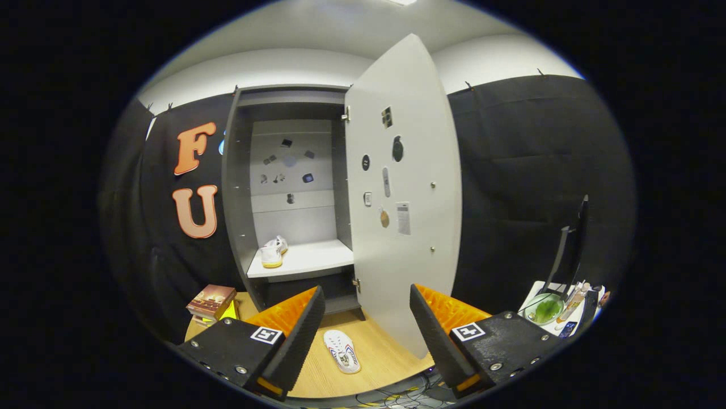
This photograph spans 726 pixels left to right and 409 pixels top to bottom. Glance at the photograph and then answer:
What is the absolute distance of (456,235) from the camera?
0.218 metres

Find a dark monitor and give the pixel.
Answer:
(572, 243)

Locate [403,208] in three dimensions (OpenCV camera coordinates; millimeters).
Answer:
(59, -7, 306)

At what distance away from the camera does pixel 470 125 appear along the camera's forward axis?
862 millimetres

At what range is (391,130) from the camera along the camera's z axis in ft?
1.005

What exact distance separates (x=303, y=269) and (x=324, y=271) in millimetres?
292

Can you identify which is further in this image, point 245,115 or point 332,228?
point 332,228

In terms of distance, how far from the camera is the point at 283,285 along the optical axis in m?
0.629

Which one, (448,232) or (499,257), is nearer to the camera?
(448,232)

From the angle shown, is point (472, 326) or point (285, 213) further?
point (285, 213)

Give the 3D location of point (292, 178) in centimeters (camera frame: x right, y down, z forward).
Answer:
(-30.2, -15.5, 69.5)

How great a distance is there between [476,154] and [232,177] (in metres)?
1.115

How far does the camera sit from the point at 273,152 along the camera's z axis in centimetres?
64.6

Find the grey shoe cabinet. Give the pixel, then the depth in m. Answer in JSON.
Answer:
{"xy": [237, 187], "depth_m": 0.433}

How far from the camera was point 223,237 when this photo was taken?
0.620 meters

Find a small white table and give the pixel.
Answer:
[534,288]

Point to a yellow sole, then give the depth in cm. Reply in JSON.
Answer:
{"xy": [272, 264], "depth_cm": 45.1}

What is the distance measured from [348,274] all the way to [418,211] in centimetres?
59.8

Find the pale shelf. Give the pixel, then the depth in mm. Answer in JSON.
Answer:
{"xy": [317, 258], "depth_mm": 557}

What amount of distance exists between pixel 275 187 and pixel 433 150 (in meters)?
0.630

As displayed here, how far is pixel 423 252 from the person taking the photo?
273mm

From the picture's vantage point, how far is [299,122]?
67.0cm
